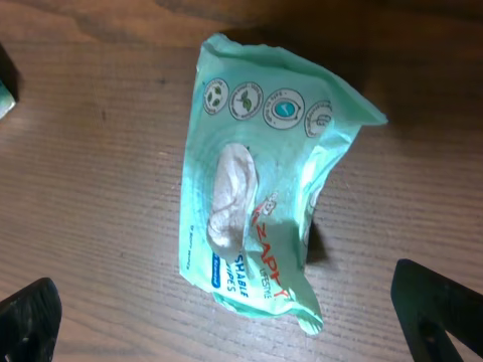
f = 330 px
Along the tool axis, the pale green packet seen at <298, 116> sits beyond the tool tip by 3.8 centimetres.
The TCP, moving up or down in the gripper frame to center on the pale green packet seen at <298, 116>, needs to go 4.5 centimetres up.
